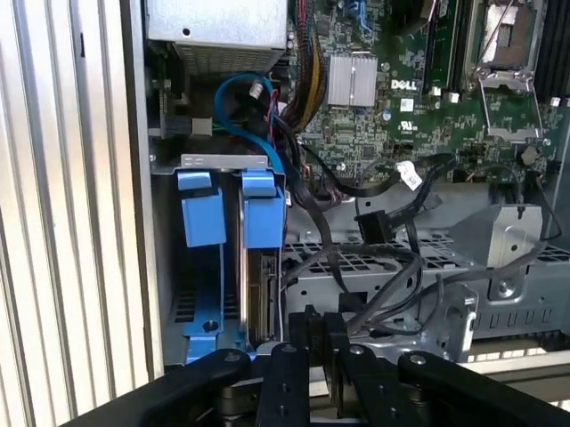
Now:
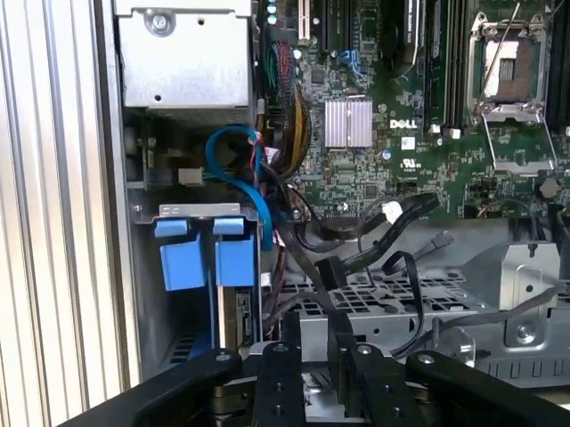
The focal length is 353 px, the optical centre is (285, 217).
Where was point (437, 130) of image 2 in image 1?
[438, 93]
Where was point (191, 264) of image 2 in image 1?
[214, 220]
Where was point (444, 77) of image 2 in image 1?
[451, 38]
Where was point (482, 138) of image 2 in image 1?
[477, 103]
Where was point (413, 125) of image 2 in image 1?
[413, 87]
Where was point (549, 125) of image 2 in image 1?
[536, 95]
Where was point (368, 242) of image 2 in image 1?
[362, 203]
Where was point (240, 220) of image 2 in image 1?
[270, 173]
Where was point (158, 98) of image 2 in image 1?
[186, 32]
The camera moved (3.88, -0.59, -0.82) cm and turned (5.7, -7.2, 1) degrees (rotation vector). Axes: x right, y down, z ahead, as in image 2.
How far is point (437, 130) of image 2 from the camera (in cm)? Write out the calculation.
In image 1: (438, 93)
Lens distortion: small
Without the rotation = (438, 93) rotated by (-5.7, 7.2, -1) degrees = (486, 122)
Disparity in x = 486 − 437 = 49 px
Pixels from centre = 486 − 285 = 201 px
Depth = (focal length × move right − pixels from centre × move ahead) / disparity = (353 × 3.88 − 201 × (-0.82)) / 49 = (1369.64 − (-164.82)) / 49 = 1534.46 / 49 = 31.3 cm
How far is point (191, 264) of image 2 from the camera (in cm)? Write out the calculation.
In image 1: (214, 220)
Lens distortion: small
Without the rotation = (214, 220) rotated by (-5.7, 7.2, -1) degrees = (259, 256)
Disparity in x = 259 − 191 = 68 px
Pixels from centre = 259 − 285 = -26 px
Depth = (focal length × move right − pixels from centre × move ahead) / disparity = (353 × 3.88 − (-26) × (-0.82)) / 68 = (1369.64 − 21.32) / 68 = 1348.32 / 68 = 19.8 cm
